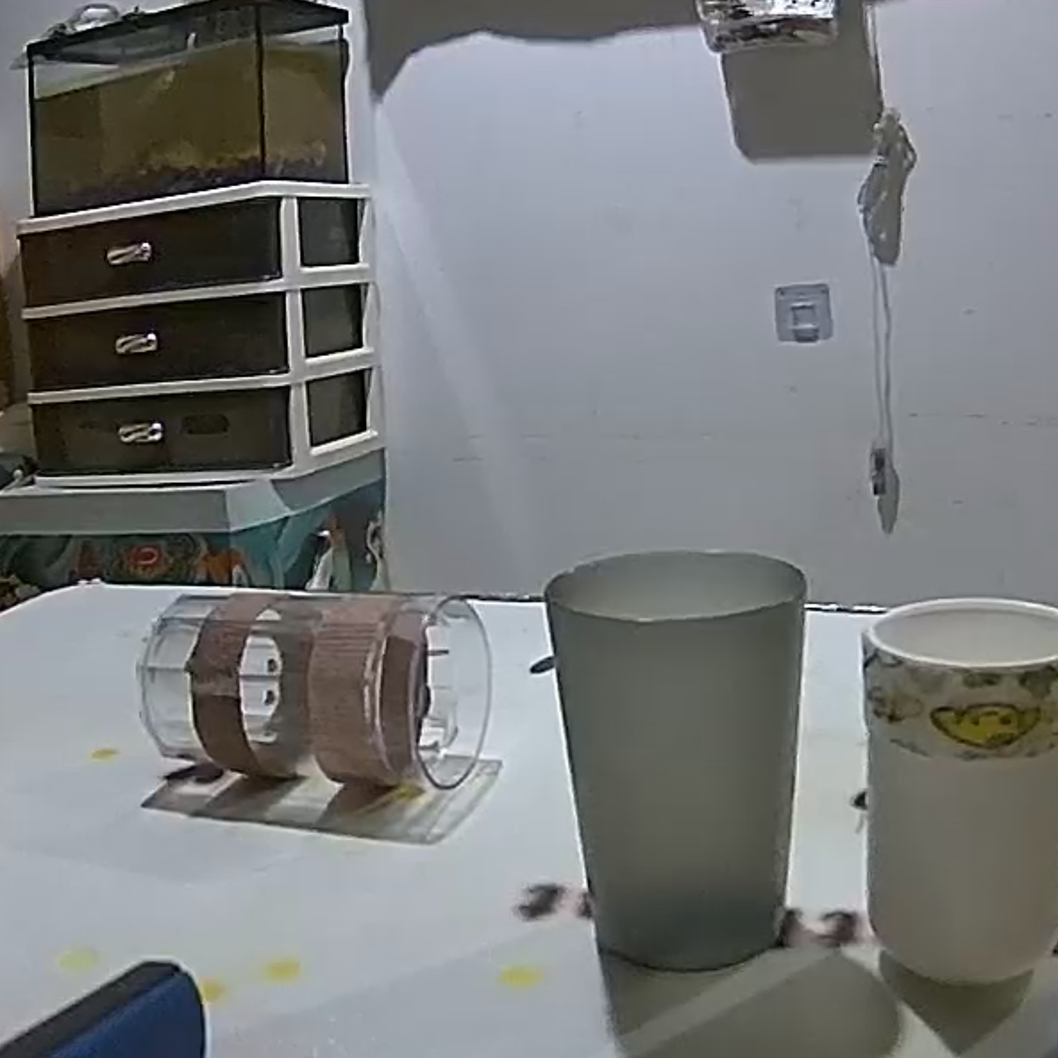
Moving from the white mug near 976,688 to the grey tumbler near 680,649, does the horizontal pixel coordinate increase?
No.
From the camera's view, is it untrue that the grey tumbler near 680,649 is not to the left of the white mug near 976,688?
Yes.
